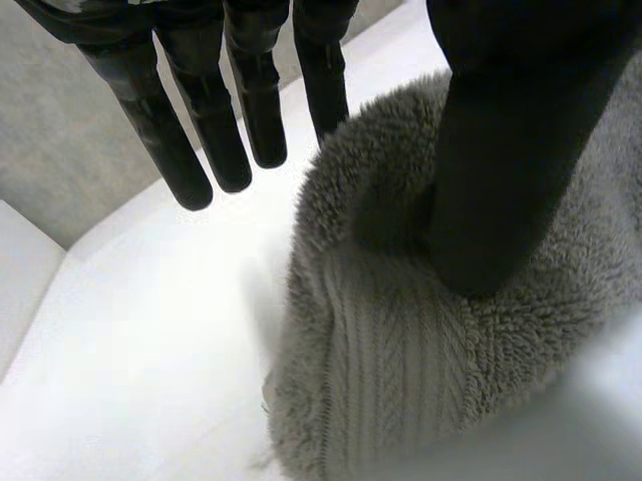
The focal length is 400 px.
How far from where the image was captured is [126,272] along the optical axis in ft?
1.363

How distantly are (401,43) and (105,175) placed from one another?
1.586 feet

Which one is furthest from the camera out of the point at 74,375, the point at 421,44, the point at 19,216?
the point at 19,216

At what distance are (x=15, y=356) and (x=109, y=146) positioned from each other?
1.091 ft

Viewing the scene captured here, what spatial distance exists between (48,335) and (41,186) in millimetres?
304

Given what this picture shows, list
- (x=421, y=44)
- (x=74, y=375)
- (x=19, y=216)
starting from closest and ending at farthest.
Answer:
(x=74, y=375), (x=421, y=44), (x=19, y=216)

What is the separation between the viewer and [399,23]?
0.563 m

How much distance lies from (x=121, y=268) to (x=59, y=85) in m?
0.318

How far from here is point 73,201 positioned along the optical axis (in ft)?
2.041

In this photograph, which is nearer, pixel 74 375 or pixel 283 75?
pixel 74 375

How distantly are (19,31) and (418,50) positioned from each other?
516mm

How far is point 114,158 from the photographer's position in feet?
2.019

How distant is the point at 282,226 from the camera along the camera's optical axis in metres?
0.311

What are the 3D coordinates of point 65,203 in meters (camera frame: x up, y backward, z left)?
(0.063, -0.620, 0.407)

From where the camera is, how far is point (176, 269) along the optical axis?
355 millimetres

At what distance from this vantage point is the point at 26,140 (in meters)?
0.568

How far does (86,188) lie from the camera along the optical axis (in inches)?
24.43

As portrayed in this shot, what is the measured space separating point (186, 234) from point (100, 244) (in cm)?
22.6

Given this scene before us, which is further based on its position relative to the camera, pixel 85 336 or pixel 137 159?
pixel 137 159

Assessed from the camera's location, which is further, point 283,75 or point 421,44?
point 283,75

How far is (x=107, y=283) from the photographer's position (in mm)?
420

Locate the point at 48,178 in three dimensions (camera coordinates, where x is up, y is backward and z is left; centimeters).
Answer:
(10.0, -59.7, 41.8)

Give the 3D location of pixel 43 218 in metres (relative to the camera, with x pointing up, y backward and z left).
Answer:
(0.039, -0.615, 0.439)
